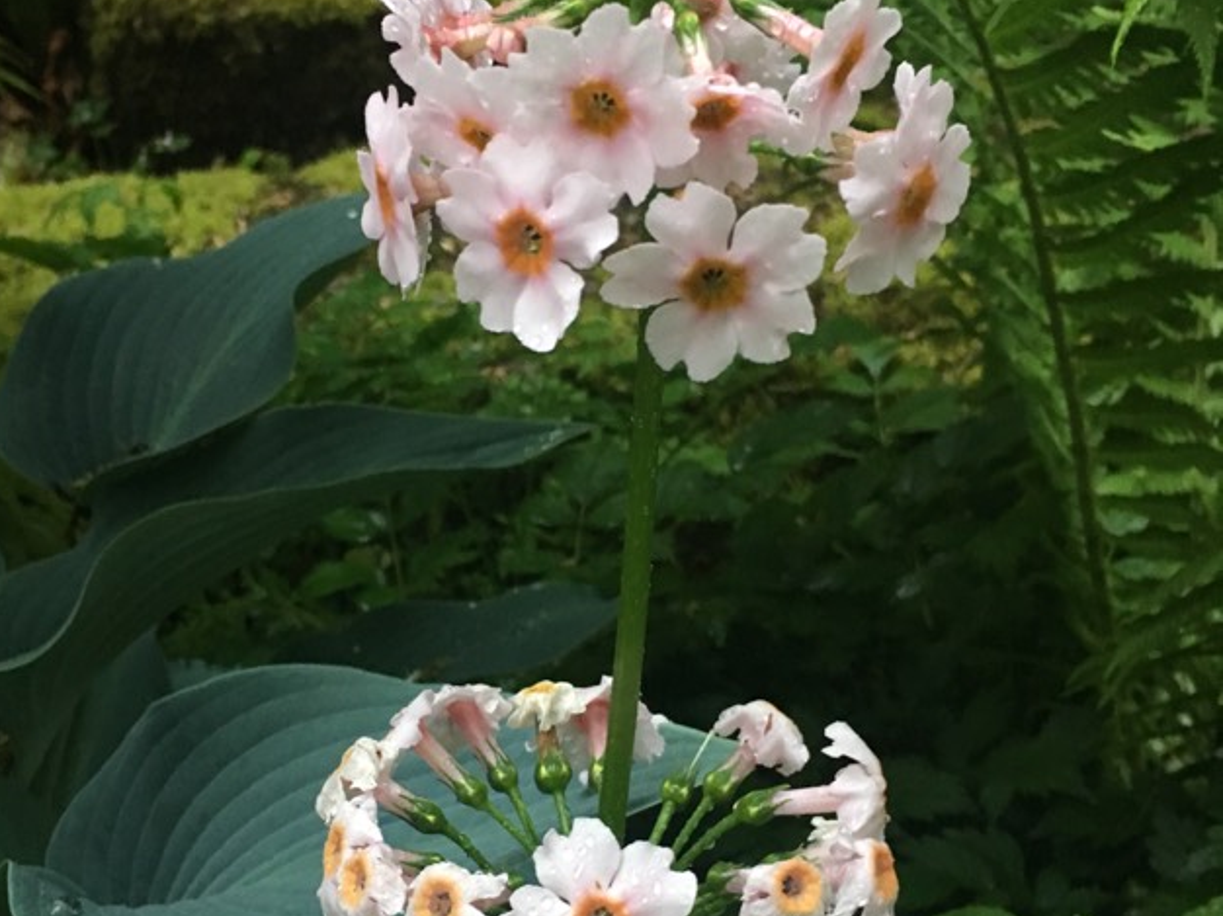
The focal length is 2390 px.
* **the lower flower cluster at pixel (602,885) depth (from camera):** 30.3 centimeters
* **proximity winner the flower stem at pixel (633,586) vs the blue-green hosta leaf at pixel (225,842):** The flower stem
